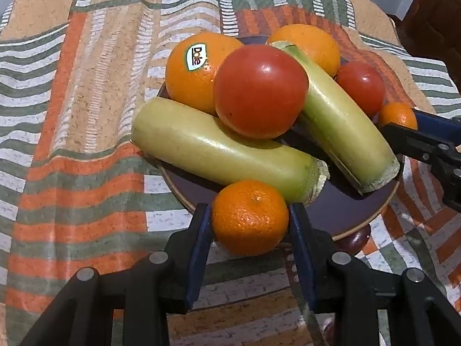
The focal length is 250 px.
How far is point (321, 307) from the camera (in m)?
0.064
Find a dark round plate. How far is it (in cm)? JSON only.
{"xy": [339, 211], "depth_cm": 14.9}
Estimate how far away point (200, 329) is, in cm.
10.5
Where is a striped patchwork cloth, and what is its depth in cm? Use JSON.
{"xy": [38, 188], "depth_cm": 13.1}
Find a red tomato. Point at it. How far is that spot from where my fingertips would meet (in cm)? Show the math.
Where the fingertips would meet: pixel (252, 212), depth ~ 13.1 cm
Red tomato: pixel (259, 85), depth ~ 11.0 cm
Ahead = object depth - fingertip depth = 11.0 - 13.1 = -2.1 cm
Right of the fingertips ~ 0.3 cm
Down from the fingertips ~ -6.1 cm
Distance = sqrt(ahead**2 + right**2 + down**2) = sqrt((-2.1)**2 + 0.3**2 + (-6.1)**2) = 6.5 cm
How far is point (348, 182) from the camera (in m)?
0.164
